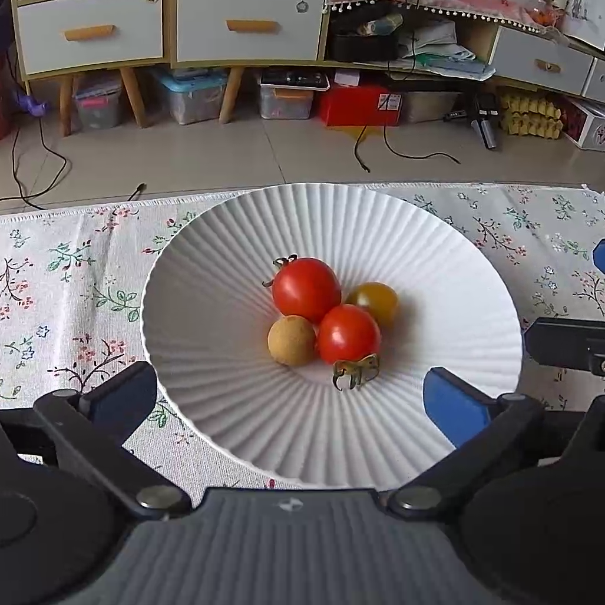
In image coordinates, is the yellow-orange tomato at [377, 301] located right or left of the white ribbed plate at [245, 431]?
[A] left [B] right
B
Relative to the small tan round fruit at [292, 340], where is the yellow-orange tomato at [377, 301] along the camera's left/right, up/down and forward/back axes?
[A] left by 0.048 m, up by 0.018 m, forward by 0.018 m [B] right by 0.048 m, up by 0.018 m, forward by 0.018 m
B
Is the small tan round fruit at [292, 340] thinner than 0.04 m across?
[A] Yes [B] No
A
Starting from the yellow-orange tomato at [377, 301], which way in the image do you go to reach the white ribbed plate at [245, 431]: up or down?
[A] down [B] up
A
